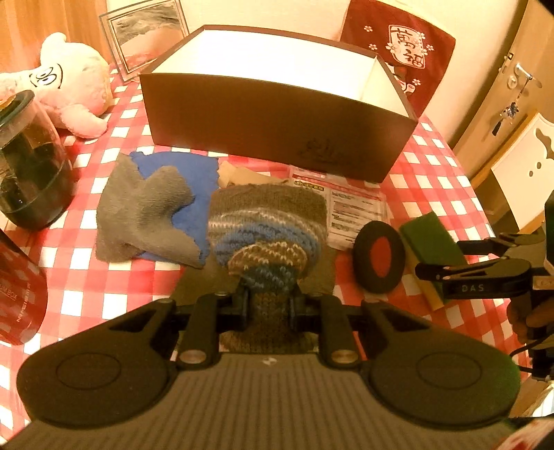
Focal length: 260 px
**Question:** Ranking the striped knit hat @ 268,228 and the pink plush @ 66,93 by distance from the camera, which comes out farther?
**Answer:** The pink plush, it's more distant.

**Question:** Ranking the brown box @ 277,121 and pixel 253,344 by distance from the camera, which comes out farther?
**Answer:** The brown box @ 277,121, it's more distant.

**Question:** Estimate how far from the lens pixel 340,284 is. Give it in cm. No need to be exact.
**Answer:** 26 cm.

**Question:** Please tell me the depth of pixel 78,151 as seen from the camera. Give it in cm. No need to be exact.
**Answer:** Pixel 78,151 sits about 32 cm away.

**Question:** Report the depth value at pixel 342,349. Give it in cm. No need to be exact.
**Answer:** 6 cm, roughly.

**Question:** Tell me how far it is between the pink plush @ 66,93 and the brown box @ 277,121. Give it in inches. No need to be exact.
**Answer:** My estimate is 13 in.

